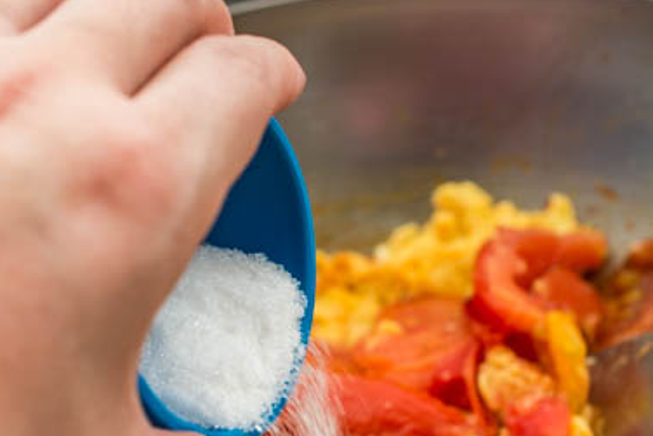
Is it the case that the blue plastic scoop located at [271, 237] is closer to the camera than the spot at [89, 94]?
No
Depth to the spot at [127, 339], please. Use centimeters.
It's about 27.0cm away.
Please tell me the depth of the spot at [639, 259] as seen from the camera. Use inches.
It's 20.0in away.
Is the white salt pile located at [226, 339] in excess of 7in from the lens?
Yes
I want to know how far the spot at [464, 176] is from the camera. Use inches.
Its depth is about 21.4in.
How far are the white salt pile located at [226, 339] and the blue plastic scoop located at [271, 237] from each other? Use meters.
0.028m or so.
